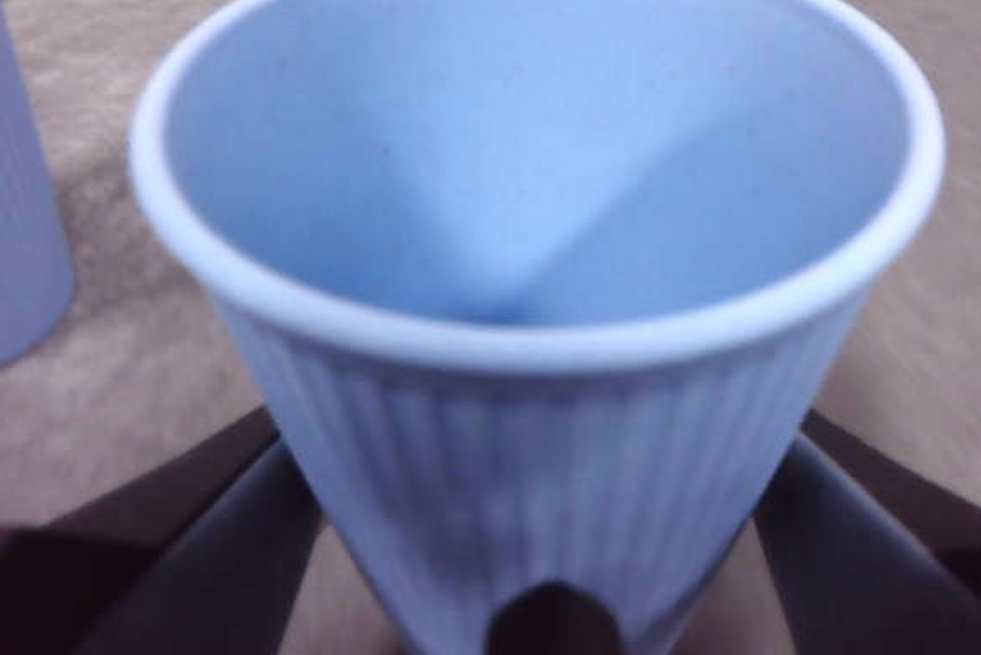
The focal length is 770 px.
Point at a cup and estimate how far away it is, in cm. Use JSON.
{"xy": [537, 214], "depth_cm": 12.2}
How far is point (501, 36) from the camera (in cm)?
10.9
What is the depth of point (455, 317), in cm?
12.8
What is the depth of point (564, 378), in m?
0.054
